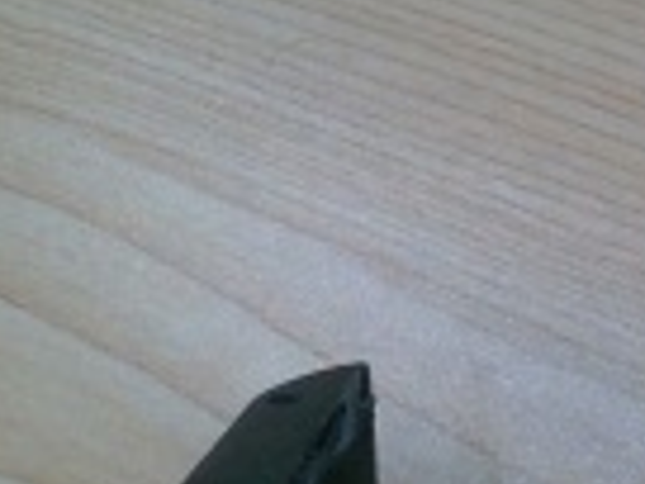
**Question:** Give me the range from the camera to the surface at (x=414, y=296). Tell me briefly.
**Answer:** It's about 125 millimetres away.

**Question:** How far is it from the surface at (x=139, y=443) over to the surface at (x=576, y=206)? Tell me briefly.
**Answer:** About 59 millimetres, straight-line.

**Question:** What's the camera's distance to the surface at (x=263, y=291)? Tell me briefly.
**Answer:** 130 millimetres from the camera.

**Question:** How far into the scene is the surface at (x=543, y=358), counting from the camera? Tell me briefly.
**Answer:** Close to 116 millimetres.

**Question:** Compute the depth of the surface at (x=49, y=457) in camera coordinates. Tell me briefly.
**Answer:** 122 millimetres or so.

